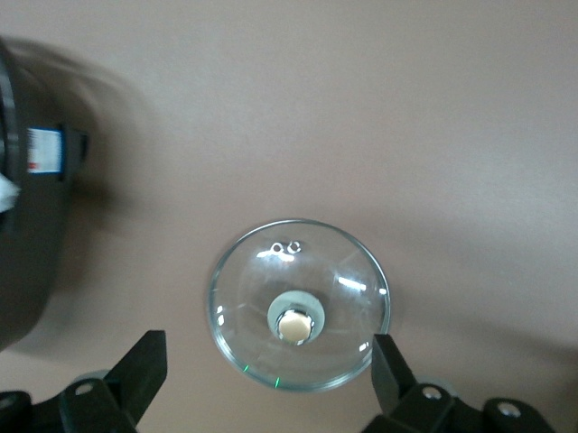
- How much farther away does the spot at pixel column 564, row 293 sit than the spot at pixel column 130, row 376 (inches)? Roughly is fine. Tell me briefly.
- Depth difference is 13in.
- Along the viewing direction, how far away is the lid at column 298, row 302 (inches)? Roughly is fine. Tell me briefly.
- Looks like 17in.
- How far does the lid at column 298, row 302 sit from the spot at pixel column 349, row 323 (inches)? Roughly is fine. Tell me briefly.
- Around 3in, point to point.
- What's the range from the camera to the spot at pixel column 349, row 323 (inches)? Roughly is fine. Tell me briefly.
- It's roughly 18in from the lens.
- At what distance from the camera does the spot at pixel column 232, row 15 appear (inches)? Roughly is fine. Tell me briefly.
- Its depth is about 16in.
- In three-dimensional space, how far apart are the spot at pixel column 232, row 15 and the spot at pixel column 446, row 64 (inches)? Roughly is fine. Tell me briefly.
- About 10in, straight-line.
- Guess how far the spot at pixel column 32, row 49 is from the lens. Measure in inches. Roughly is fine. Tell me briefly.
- 17in.
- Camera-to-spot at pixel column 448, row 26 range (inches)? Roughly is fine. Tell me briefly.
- Close to 16in.
